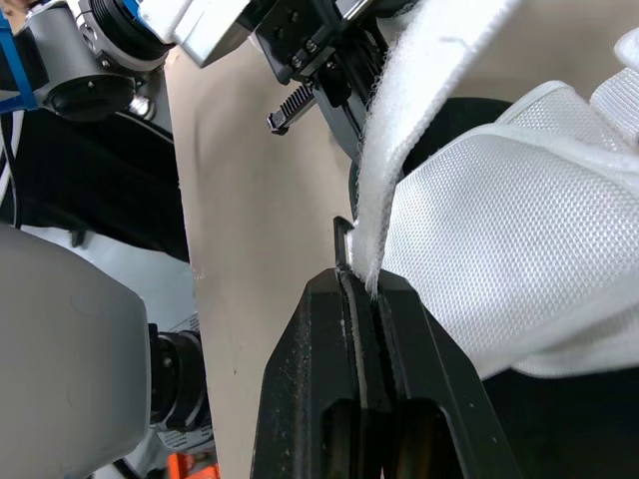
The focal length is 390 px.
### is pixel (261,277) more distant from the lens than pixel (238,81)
No.

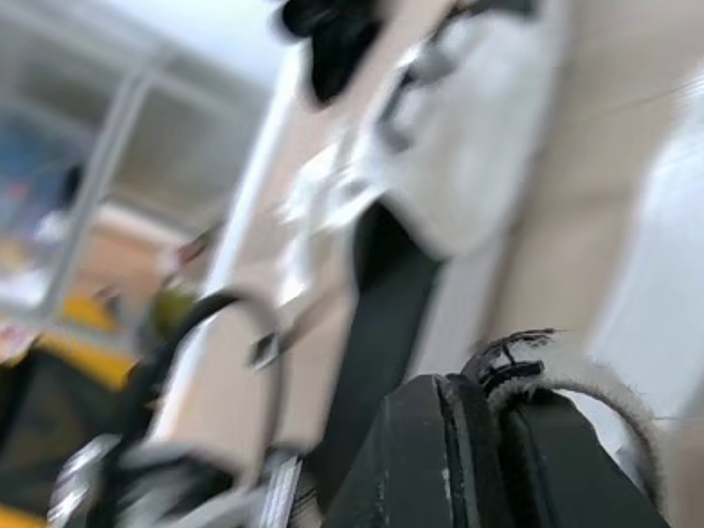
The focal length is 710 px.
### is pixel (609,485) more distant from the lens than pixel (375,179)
No.

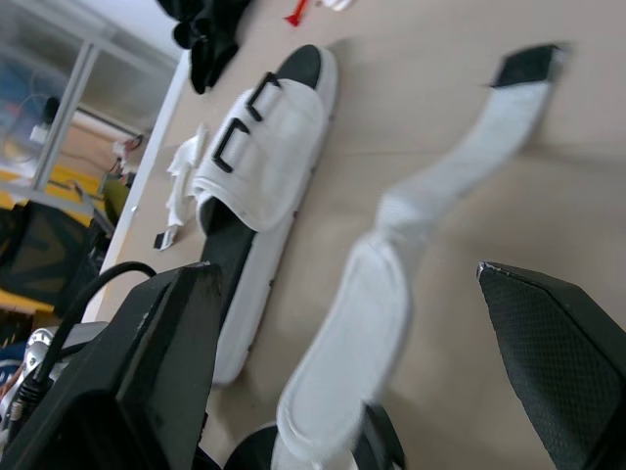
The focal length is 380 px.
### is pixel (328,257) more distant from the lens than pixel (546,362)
Yes.

